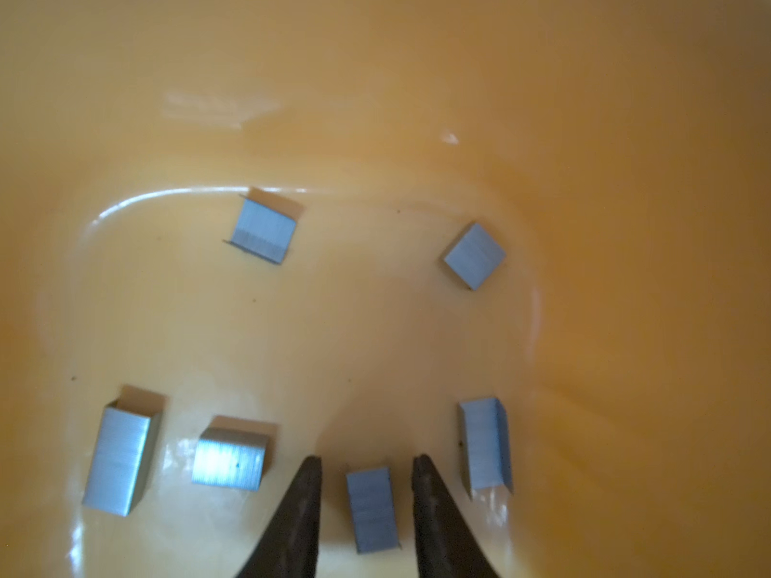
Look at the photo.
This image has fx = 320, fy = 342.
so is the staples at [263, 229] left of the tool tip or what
yes
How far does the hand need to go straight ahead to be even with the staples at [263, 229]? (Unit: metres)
0.026
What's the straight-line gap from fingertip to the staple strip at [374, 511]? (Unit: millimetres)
11
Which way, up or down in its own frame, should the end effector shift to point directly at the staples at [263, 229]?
up
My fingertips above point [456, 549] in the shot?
yes
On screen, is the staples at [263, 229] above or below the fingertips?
above
